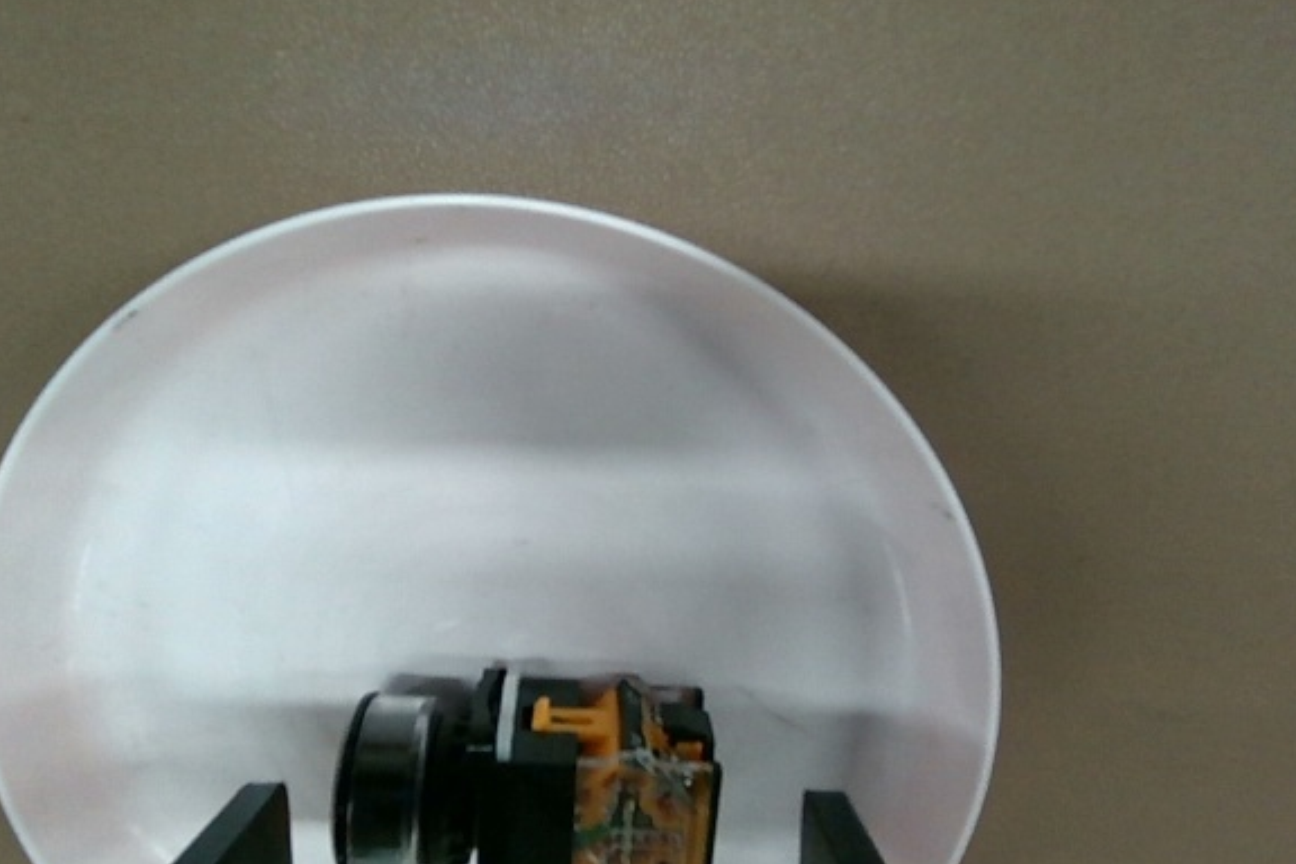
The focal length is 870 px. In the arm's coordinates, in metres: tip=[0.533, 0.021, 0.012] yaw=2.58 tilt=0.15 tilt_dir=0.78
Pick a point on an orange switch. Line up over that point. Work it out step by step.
Orange switch: pixel (541, 806)
Spot straight below the gripper: (553, 811)
Gap right in the picture ≈ -0.001 m
Gap up in the picture ≈ 0.010 m
Picture right, in the arm's axes = (cos(yaw), sin(yaw)) = (cos(2.58), sin(2.58)) = (-0.846, 0.533)
Picture up, in the arm's axes = (-sin(yaw), cos(yaw)) = (-0.533, -0.846)
Move = gap right * picture right + gap up * picture up = -0.001 * (-0.846, 0.533) + 0.010 * (-0.533, -0.846) = (-0.004, -0.009) m
New position = tip + move = (0.533, 0.021) + (-0.004, -0.009) = (0.529, 0.012) m
Distance to move = sqrt((-0.004)^2 + (-0.009)^2) = 0.010 m
Lined up before the move (within 0.02 m)? 0.010 < 0.02, so yes
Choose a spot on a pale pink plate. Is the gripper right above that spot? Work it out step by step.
Pale pink plate: pixel (473, 401)
Spot straight below the gripper: (553, 811)
Gap right in the picture ≈ -0.014 m
Gap up in the picture ≈ 0.075 m
Picture right, in the arm's axes = (cos(yaw), sin(yaw)) = (cos(2.58), sin(2.58)) = (-0.846, 0.533)
Picture up, in the arm's axes = (-sin(yaw), cos(yaw)) = (-0.533, -0.846)
Move = gap right * picture right + gap up * picture up = -0.014 * (-0.846, 0.533) + 0.075 * (-0.533, -0.846) = (-0.028, -0.071) m
New position = tip + move = (0.533, 0.021) + (-0.028, -0.071) = (0.505, -0.050) m
Distance to move = sqrt((-0.028)^2 + (-0.071)^2) = 0.076 m
Lined up (within 0.02 m)? 0.076 >= 0.02, so no
